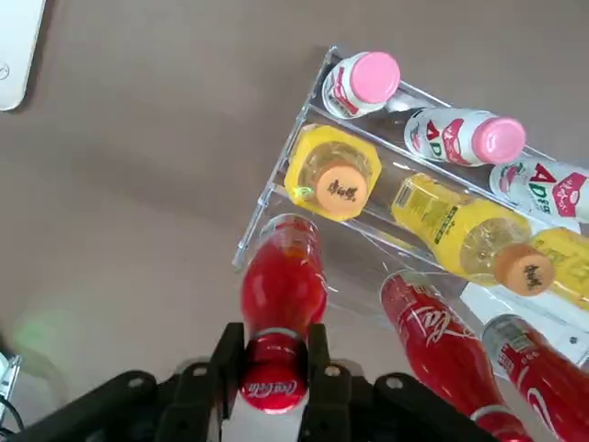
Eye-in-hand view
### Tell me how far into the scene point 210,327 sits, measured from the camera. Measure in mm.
583

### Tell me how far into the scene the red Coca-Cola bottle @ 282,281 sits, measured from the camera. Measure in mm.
185

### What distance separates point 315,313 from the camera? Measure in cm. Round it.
18

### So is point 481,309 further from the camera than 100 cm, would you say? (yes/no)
No

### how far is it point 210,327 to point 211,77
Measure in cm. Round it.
38

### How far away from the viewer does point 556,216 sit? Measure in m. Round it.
0.39

